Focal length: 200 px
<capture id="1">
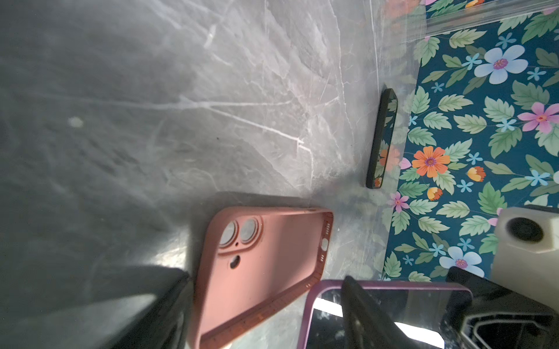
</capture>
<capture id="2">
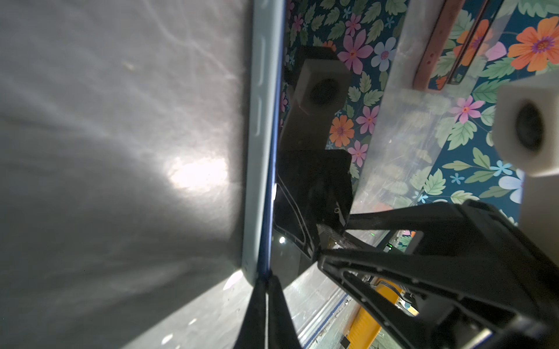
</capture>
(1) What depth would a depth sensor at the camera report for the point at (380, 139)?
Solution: 16.0 centimeters.
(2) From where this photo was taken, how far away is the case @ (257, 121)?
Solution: 6.4 centimeters.
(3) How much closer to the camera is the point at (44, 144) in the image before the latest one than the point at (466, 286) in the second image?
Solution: 2.9 centimeters.
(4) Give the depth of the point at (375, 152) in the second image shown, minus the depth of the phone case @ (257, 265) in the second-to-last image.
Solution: 3.3 centimeters.
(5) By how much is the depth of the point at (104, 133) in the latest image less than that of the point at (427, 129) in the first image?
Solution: 55.1 centimeters.
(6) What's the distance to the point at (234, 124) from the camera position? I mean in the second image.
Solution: 6.2 centimeters.
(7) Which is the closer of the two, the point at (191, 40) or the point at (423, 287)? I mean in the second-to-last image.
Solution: The point at (191, 40).
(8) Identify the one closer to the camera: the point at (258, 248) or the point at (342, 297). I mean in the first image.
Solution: The point at (342, 297).
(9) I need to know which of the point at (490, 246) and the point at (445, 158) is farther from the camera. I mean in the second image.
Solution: The point at (445, 158).
